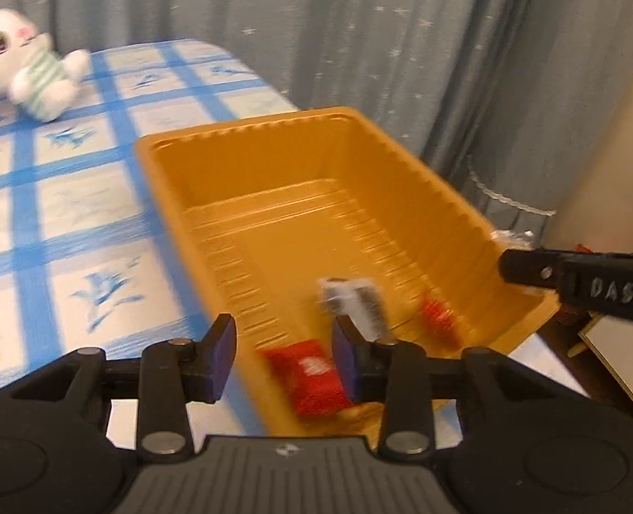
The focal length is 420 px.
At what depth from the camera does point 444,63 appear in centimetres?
99.1

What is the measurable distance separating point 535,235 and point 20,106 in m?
1.437

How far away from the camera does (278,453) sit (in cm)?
6.1

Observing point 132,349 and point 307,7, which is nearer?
point 132,349

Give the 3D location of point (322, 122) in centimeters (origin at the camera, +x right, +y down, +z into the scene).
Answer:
(0.6, -12.5, 37.4)

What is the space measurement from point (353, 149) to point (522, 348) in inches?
9.30

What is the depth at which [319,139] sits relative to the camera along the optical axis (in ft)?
1.255

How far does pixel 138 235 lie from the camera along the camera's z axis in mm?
311

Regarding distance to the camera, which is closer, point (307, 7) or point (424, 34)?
point (307, 7)

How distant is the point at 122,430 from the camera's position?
207 millimetres

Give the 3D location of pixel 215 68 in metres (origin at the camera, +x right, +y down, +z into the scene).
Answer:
(-0.146, -0.276, 0.554)

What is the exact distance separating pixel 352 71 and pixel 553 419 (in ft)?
3.547

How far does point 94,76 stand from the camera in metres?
0.491

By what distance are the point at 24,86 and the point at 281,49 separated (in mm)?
572

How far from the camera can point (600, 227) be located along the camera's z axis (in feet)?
4.188

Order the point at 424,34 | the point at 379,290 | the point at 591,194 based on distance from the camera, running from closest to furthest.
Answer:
1. the point at 379,290
2. the point at 424,34
3. the point at 591,194

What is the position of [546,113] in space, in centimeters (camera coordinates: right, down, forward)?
(64.6, -38.1, 97.7)

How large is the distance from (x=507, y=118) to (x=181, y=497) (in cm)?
126.2

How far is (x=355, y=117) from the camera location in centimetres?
38.1

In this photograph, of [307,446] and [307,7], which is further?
[307,7]

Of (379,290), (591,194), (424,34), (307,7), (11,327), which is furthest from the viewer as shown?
(591,194)

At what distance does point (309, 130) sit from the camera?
371 mm

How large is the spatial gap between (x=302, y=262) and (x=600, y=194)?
54.70 inches
